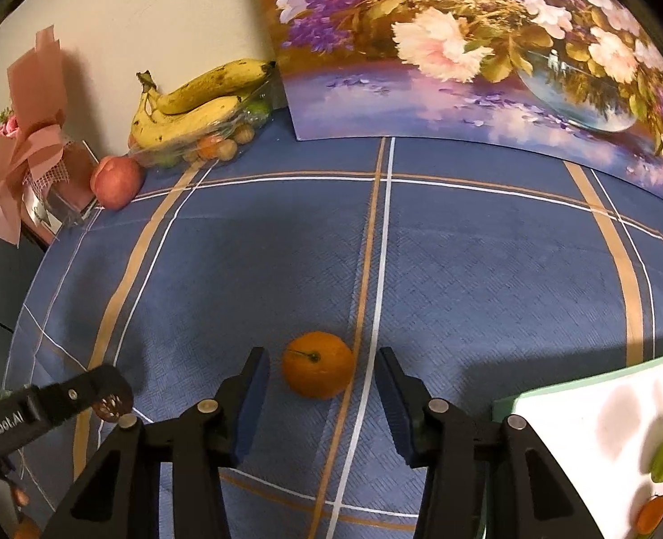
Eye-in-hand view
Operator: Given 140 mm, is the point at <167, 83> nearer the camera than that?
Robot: no
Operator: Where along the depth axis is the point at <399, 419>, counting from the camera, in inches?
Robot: About 2.8 in.
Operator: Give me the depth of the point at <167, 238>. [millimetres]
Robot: 229 mm from the camera.
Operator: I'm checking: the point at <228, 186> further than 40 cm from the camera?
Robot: no
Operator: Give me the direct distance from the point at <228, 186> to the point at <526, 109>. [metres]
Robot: Best guess: 0.301 m.
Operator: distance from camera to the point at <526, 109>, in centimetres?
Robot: I'd say 17.7 cm.
